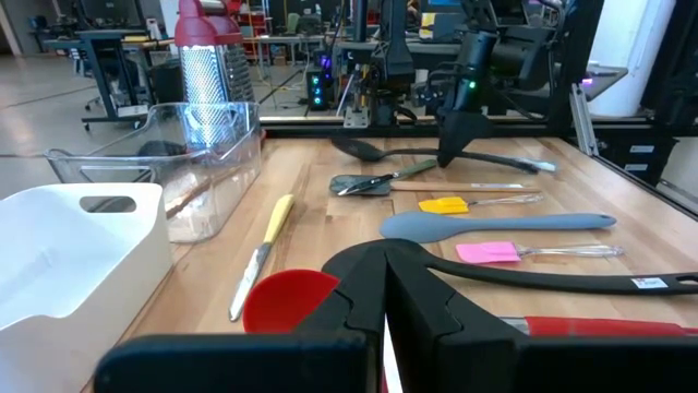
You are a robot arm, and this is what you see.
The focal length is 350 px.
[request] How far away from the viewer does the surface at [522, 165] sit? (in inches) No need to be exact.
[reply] 17in.
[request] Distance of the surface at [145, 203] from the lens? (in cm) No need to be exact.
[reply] 31cm.
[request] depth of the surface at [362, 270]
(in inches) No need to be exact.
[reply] 3in.
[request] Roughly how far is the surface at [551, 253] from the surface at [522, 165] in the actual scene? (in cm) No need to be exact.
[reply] 17cm.
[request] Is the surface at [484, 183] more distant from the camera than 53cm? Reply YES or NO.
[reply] NO.
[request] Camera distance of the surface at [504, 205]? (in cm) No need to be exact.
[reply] 37cm.
